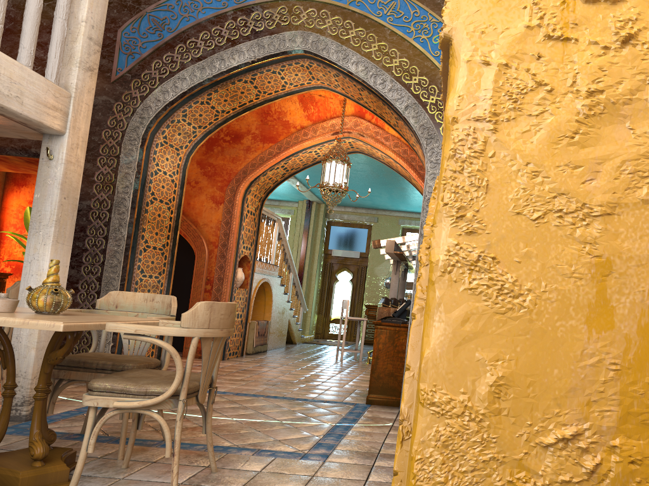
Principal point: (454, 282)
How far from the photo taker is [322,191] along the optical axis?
921cm

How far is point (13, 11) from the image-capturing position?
691 centimetres

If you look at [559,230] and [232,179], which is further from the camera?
[232,179]

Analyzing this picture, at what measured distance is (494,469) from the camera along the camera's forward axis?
0.95 metres

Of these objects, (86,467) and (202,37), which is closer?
(86,467)

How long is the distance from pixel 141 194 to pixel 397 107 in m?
3.43

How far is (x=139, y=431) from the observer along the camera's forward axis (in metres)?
4.58

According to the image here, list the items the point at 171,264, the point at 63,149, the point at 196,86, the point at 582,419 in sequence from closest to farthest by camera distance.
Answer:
the point at 582,419
the point at 63,149
the point at 196,86
the point at 171,264

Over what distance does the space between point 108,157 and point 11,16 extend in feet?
7.43

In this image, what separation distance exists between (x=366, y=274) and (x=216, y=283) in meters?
8.15

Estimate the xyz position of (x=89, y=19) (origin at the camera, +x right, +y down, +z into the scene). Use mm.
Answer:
(-3282, -2334, 4795)

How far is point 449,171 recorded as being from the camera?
98 centimetres

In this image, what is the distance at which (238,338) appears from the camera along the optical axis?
34.8ft

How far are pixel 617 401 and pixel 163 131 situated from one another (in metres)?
7.72

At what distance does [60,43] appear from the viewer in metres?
4.53

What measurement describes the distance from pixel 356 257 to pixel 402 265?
4.55 m

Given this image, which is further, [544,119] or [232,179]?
[232,179]

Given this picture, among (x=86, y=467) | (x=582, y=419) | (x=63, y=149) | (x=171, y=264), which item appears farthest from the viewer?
(x=171, y=264)

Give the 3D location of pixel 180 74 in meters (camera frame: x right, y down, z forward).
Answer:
(-3.50, -2.60, 6.79)

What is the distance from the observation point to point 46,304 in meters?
3.21

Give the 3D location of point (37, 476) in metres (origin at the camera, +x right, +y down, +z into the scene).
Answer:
(-2.36, 1.11, 3.08)

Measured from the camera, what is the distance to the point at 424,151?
267 inches

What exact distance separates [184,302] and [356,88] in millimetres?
6051
